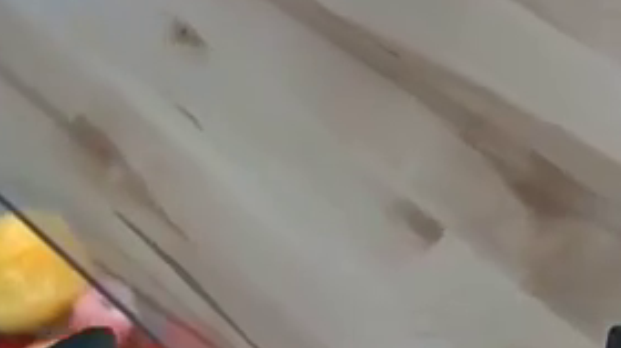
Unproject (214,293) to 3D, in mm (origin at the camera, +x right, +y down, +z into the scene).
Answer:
(-41, 51, 308)

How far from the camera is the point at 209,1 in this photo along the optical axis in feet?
1.137

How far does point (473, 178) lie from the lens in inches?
11.21

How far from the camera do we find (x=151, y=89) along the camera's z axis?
13.56 inches

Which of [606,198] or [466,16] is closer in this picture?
[606,198]

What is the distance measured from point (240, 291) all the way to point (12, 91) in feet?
0.548

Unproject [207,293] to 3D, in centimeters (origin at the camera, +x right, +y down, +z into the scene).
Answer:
(-4.4, 5.2, 30.9)

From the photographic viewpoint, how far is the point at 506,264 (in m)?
0.272

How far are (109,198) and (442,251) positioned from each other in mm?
156

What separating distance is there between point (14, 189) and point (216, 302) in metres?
0.126

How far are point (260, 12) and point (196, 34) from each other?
3.3 centimetres

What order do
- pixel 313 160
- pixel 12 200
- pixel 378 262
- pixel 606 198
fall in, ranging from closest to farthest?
pixel 606 198, pixel 378 262, pixel 313 160, pixel 12 200

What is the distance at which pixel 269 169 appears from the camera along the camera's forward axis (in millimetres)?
314

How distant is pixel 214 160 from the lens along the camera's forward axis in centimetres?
32.4

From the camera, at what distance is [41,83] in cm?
36.8

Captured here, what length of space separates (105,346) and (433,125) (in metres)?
0.216

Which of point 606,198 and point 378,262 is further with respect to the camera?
point 378,262

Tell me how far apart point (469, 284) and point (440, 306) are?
14 mm

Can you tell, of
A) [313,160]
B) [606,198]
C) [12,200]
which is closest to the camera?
[606,198]

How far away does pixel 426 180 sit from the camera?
29.1 cm

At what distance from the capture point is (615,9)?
0.931 ft

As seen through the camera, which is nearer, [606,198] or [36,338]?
[606,198]

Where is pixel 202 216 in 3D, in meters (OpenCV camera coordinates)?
(-0.047, 0.019, 0.319)
